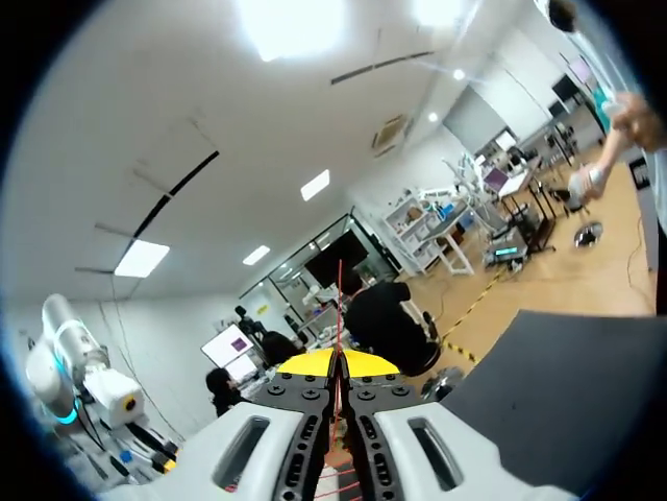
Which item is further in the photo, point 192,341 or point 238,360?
point 192,341

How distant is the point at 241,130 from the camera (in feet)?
5.085

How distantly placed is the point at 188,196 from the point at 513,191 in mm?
3036

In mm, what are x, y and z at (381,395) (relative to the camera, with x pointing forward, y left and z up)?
(60, -14, -46)

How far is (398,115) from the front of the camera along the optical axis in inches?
122.98

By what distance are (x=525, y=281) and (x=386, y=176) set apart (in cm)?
396.2

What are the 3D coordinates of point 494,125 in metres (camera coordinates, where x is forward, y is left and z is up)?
(3.399, -3.537, 2.938)

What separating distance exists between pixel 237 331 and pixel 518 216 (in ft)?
11.224

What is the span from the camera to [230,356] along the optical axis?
2.178 metres

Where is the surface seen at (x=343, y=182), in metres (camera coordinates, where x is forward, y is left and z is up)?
(4.415, -0.094, 1.522)

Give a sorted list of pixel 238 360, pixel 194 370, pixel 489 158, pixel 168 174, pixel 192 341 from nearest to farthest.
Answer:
pixel 168 174 → pixel 238 360 → pixel 194 370 → pixel 192 341 → pixel 489 158

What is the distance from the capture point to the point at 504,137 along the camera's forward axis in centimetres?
331.2

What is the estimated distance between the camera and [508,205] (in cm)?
341.5

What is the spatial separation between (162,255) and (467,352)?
3344 millimetres

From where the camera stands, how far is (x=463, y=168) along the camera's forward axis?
2630 mm

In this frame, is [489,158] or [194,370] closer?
[194,370]

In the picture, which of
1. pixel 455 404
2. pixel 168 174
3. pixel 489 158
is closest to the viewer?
pixel 455 404

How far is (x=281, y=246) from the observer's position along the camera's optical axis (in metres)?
5.414

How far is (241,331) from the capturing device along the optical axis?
2206 millimetres

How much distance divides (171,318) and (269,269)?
3076mm

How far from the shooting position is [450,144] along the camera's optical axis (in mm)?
4697

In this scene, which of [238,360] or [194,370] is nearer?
[238,360]

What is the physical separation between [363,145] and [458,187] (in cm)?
173.8
